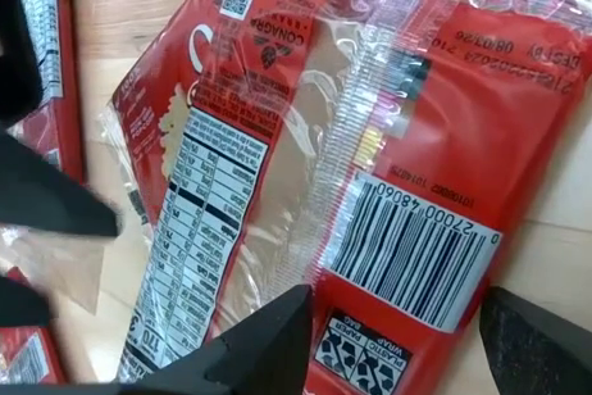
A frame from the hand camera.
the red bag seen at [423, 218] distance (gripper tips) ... 1 in
